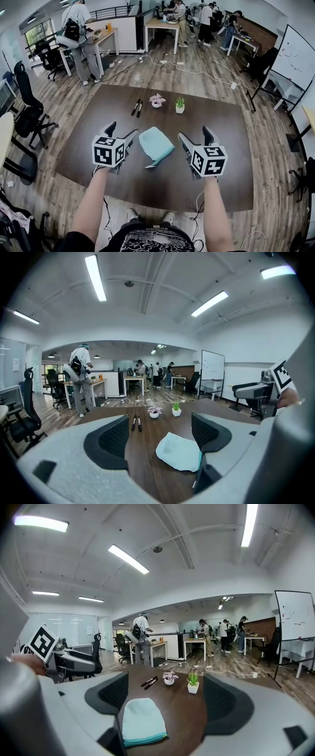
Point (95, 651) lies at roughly 5.1 feet from the camera.
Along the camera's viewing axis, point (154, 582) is 11.1 feet out.
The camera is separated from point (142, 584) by 12.4 feet.
